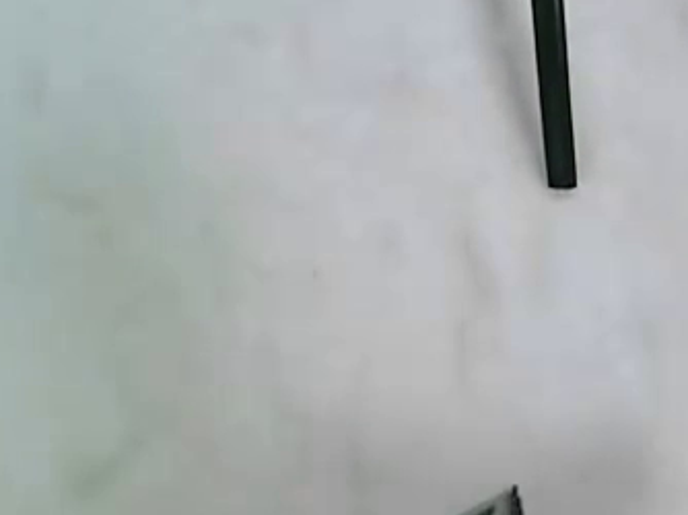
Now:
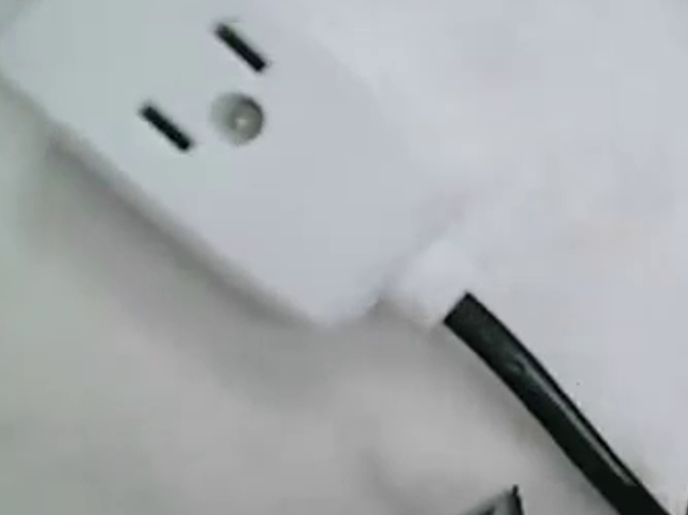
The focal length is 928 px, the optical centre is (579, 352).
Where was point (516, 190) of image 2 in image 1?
out of view
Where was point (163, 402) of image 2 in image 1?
out of view
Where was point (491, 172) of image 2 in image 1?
out of view
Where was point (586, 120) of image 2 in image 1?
out of view
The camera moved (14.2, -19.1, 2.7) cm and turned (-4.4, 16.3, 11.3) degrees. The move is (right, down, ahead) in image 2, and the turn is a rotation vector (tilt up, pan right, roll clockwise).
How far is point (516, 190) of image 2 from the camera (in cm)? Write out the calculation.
Match in image 1: out of view, so can't triangulate
Depth ≈ 13.2 cm
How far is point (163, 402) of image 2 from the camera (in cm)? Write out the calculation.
Match in image 1: out of view, so can't triangulate
Depth ≈ 12.8 cm
